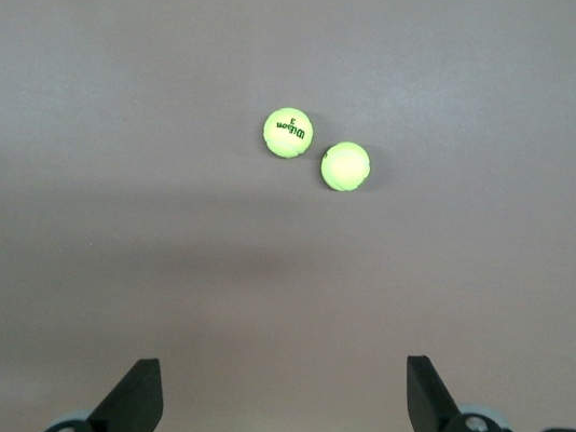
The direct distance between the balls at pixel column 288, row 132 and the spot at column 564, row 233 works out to 17.3 in.
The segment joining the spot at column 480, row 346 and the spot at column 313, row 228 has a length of 12.9 in.
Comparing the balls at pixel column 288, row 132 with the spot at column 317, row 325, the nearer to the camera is the balls at pixel column 288, row 132.
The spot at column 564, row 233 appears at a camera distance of 23.6 in.
